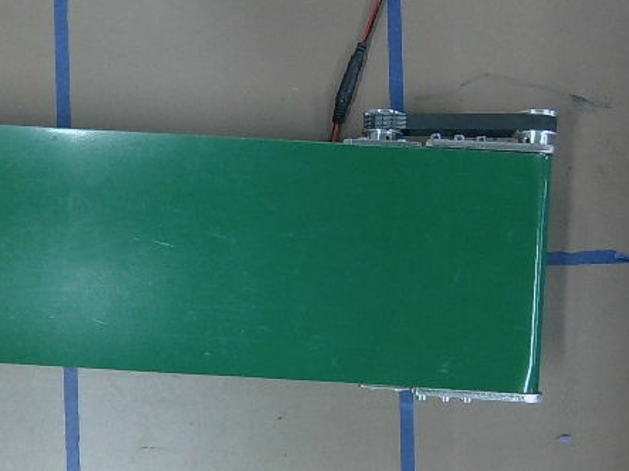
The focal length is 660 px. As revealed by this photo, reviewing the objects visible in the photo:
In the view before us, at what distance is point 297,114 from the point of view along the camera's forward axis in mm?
482

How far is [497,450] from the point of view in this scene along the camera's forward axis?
1.538 ft

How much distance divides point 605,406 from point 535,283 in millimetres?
137

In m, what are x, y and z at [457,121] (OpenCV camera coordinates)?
(0.091, -0.073, 0.418)

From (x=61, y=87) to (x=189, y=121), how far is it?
97mm

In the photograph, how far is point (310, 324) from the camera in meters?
0.409

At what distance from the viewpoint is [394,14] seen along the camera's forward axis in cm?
48.1

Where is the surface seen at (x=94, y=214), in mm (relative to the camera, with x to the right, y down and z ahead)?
(-138, -13, 420)

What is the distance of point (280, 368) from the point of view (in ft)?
1.341

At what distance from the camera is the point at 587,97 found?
473mm

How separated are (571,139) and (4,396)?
1.491 feet

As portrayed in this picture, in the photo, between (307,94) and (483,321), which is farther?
(307,94)

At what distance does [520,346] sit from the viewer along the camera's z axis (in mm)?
400

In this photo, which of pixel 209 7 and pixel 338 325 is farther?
pixel 209 7

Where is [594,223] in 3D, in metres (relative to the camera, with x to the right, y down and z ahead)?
(0.203, -0.009, 0.471)

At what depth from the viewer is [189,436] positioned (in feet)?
1.572

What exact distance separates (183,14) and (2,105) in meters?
0.148

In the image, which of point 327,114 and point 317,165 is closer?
point 317,165

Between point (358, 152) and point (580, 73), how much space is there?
18.9 centimetres

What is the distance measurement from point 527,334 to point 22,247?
322 millimetres

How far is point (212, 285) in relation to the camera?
41.4 centimetres
